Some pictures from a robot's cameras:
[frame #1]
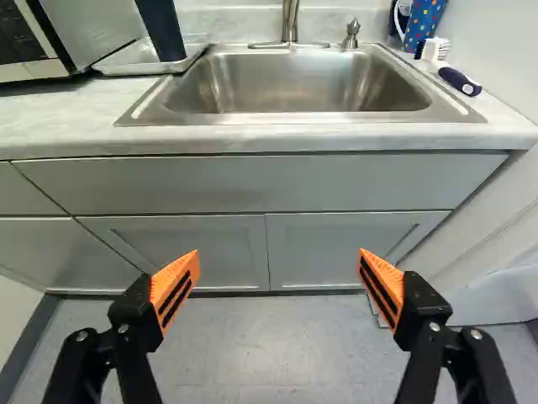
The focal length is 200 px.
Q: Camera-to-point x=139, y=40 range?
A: 58.1 centimetres
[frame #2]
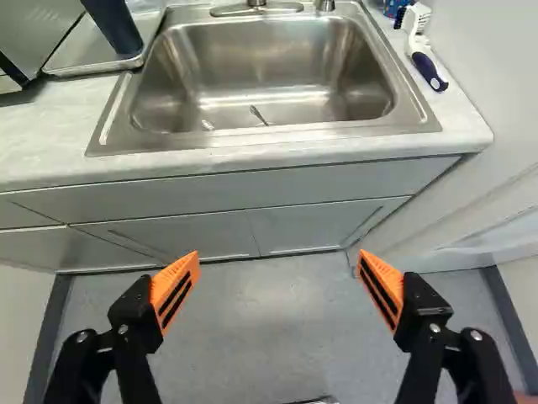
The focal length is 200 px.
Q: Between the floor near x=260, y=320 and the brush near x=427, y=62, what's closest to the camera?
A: the brush
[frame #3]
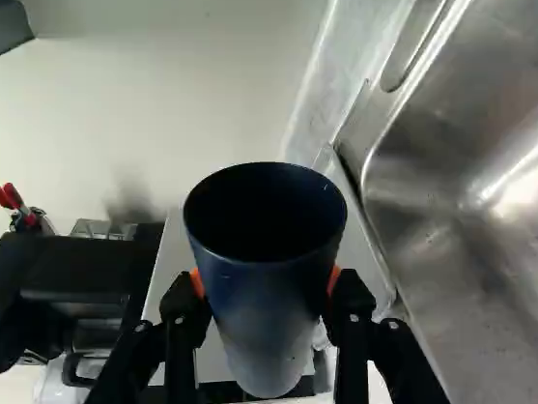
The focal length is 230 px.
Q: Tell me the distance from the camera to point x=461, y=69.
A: 28.3 centimetres
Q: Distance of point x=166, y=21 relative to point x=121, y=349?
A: 43.1 centimetres
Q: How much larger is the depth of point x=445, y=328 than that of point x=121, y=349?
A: 16.3 centimetres
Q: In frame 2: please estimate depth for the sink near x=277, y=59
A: 62.0 centimetres
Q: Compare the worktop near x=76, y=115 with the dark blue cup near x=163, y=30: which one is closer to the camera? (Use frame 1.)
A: the worktop
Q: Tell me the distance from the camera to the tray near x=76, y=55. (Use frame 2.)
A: 44.0 centimetres
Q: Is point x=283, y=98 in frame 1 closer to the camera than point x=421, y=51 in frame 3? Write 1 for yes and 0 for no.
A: 0
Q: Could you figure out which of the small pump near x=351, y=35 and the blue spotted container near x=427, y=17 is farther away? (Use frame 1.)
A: the small pump
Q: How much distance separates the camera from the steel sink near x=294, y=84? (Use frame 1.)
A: 67.2 centimetres
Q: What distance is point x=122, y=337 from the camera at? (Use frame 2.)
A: 9.8 centimetres
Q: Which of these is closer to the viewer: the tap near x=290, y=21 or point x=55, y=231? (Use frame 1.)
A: point x=55, y=231
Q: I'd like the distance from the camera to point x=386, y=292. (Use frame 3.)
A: 26.7 centimetres
